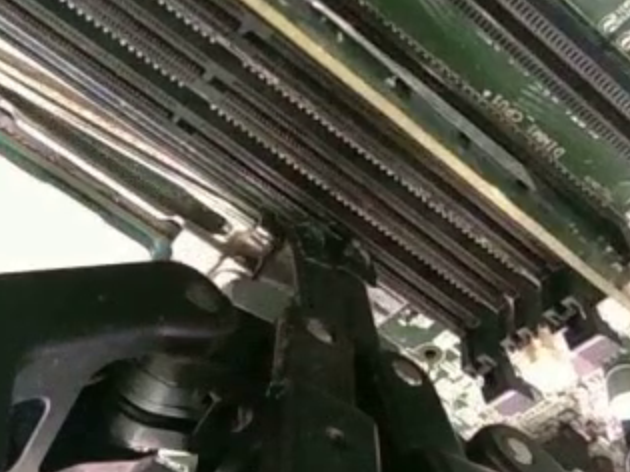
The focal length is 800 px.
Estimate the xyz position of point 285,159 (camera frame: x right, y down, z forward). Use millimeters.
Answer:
(-6, -14, 146)

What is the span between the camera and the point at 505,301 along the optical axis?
0.505 ft

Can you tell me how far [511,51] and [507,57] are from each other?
0.012 meters

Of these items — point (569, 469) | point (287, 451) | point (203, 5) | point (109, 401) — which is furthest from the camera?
point (569, 469)

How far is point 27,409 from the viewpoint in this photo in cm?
8.9

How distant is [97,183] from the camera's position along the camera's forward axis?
0.485 ft

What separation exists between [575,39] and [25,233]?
10.3 centimetres

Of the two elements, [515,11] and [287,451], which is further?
[515,11]

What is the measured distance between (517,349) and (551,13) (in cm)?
6.1

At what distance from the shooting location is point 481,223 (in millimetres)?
144

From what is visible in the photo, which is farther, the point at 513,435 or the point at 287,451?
the point at 513,435

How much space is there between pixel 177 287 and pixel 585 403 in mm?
104

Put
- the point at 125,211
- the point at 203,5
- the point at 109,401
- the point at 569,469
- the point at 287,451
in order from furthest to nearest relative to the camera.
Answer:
the point at 569,469 > the point at 125,211 > the point at 203,5 > the point at 109,401 > the point at 287,451

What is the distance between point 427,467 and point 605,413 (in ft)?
0.305

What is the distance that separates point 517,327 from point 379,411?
4.9 cm

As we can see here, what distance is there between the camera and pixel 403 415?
4.25 inches

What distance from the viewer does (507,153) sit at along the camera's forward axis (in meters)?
0.141

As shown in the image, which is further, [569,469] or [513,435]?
[569,469]

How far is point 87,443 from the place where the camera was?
0.101 meters

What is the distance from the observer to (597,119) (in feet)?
0.404

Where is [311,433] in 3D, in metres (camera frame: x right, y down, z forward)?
(0.000, 0.022, 0.087)

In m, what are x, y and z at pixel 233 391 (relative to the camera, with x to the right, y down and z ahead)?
(-0.012, 0.022, 0.111)

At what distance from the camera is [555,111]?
136mm
